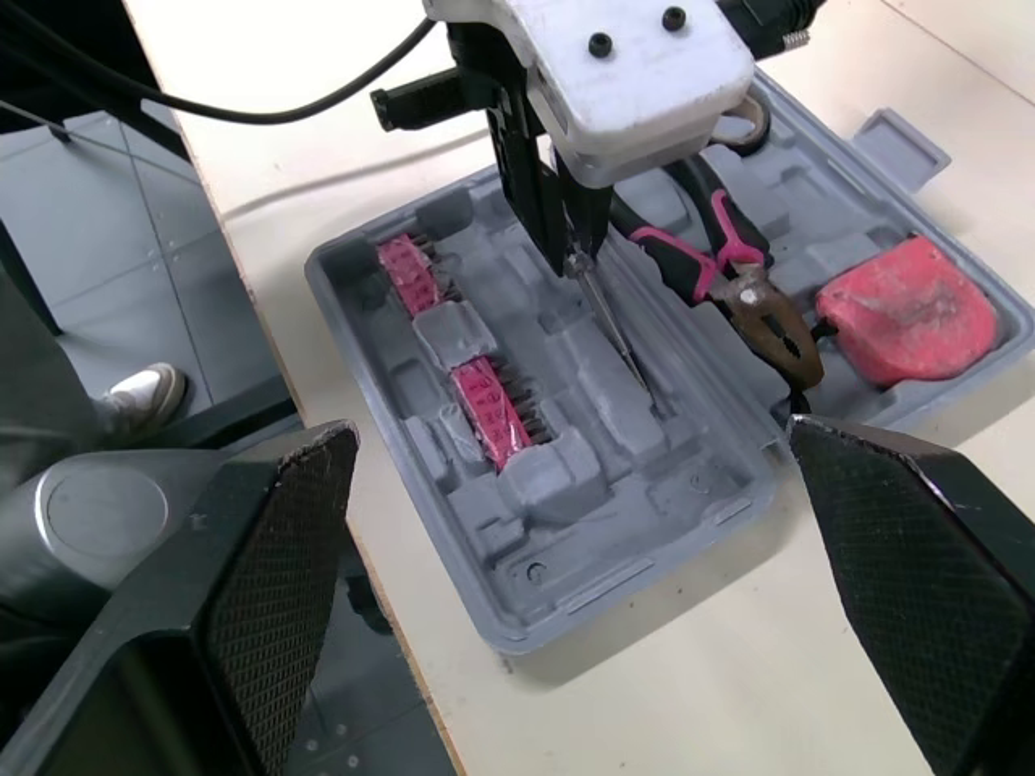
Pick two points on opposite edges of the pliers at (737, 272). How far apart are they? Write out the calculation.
Physical size ≈ 4.4 cm
Edge pixels: (693, 307), (769, 248)
Apparent size = √((769 - 693)² + (307 - 248)²) = 96 px
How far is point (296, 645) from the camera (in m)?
0.07
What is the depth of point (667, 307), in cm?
26.2
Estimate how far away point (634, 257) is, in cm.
27.6
